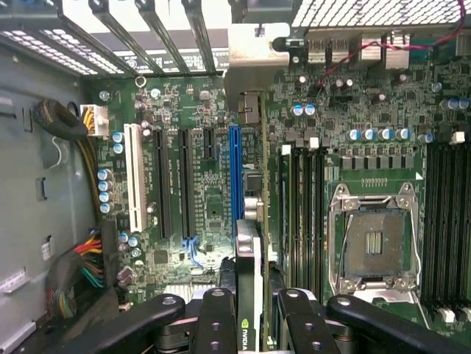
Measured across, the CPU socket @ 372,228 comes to 2.9 in.
